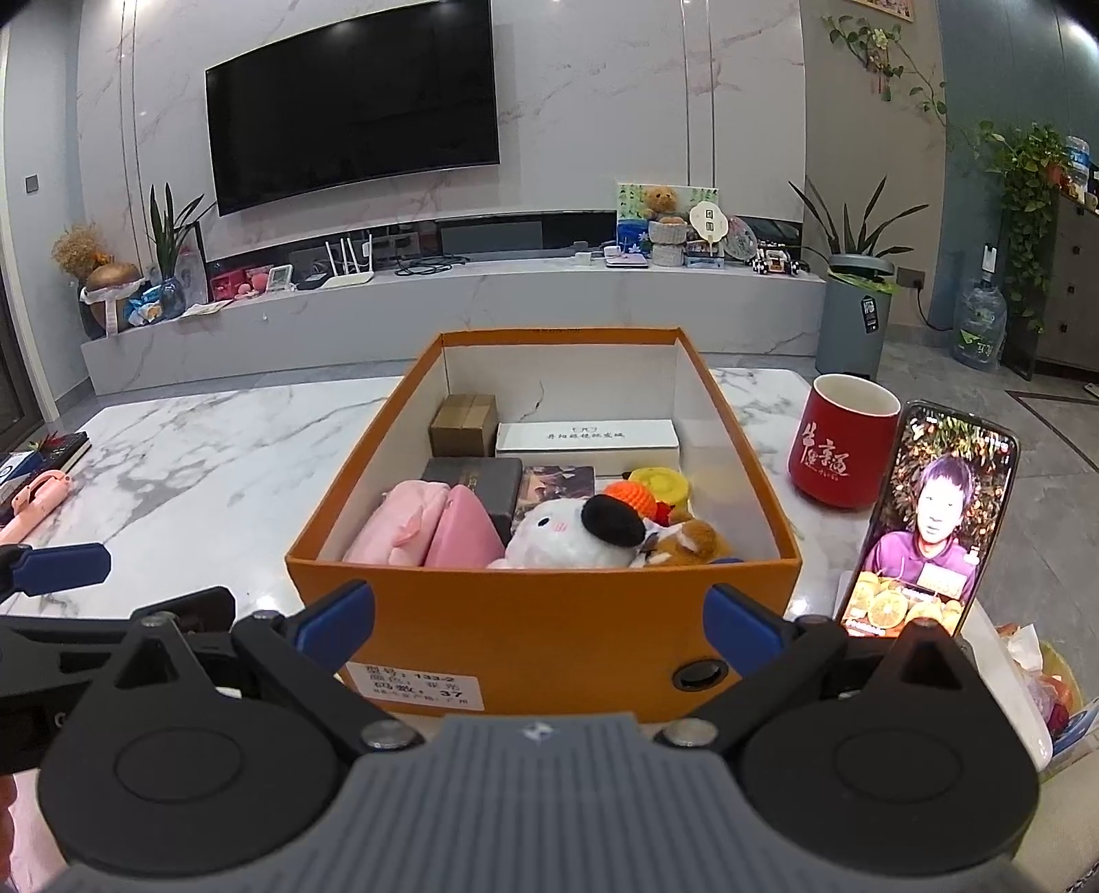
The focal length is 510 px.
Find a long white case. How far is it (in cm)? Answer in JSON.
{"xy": [588, 439], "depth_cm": 41.3}
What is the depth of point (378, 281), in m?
1.653
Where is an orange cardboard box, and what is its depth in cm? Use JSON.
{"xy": [542, 618], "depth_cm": 21.2}
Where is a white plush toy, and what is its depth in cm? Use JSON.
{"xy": [577, 536], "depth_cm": 27.5}
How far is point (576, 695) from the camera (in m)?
0.237
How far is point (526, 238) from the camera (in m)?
1.826
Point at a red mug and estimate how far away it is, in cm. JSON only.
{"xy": [841, 439], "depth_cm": 36.1}
